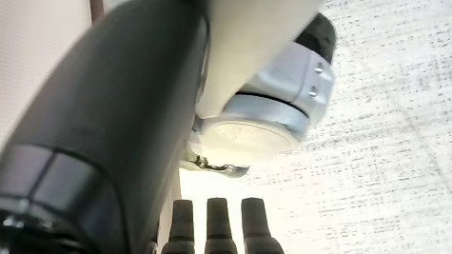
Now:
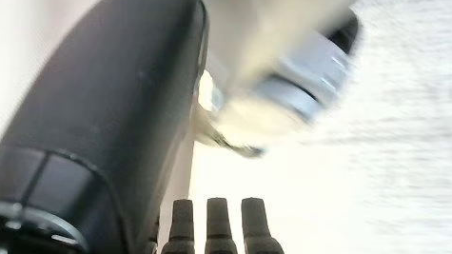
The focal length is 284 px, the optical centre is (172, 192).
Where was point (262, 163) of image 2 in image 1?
[247, 178]
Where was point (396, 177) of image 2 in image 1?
[383, 172]
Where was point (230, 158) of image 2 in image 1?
[215, 178]
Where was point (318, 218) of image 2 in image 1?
[314, 226]
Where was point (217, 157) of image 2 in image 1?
[201, 179]
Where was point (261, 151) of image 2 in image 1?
[246, 169]
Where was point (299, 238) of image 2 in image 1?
[299, 249]
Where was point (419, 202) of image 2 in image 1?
[410, 193]
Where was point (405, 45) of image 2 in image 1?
[366, 41]
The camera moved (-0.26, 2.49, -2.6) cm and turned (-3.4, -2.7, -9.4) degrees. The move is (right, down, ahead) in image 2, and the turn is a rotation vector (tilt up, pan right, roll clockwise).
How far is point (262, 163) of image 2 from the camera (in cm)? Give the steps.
Match in image 1: (247, 178)
Lens distortion: small
Without the rotation = (247, 178) rotated by (3.4, 2.7, 9.4) degrees = (264, 175)
Disparity in y = 175 − 163 = 12 px
Pixels from centre = 175 − 192 = -17 px
Depth = (focal length × move down − pixels from centre × move ahead) ÷ disparity = (284 × 2.49 − (-17) × (-2.6)) ÷ 12 = (707.16 − 44.2) ÷ 12 = 662.96 ÷ 12 = 55.2 cm
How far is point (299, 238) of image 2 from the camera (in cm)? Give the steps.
Match in image 1: (299, 249)
Lens distortion: small
Without the rotation = (299, 249) rotated by (3.4, 2.7, 9.4) degrees = (304, 254)
Disparity in y = 254 − 238 = 16 px
Pixels from centre = 254 − 192 = 62 px
Depth = (focal length × move down − pixels from centre × move ahead) ÷ disparity = (284 × 2.49 − 62 × (-2.6)) ÷ 16 = (707.16 − (-161.2)) ÷ 16 = 868.36 ÷ 16 = 54.3 cm
